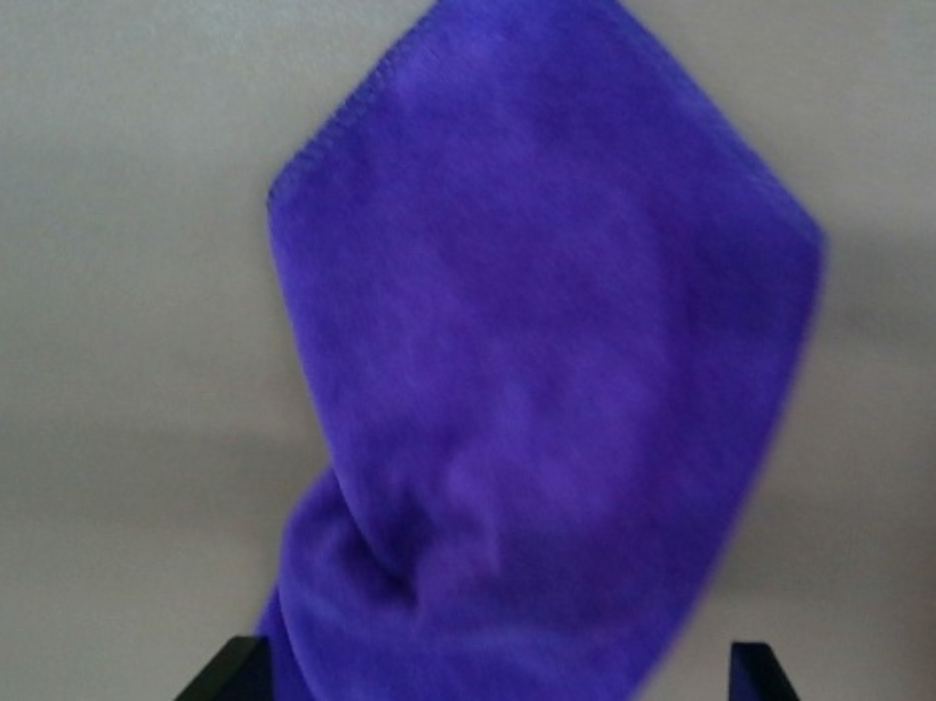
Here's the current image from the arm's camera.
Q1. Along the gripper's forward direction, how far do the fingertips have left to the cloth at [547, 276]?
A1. Along the tool axis, the cloth at [547, 276] sits beyond the tool tip by 64 mm.

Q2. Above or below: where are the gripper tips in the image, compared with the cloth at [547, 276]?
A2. The gripper tips appear below the cloth at [547, 276] in the image.

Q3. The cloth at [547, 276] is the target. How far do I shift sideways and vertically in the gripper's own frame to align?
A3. The alignment correction needed for the cloth at [547, 276] in gripper coordinates is 8 mm right and 80 mm up.

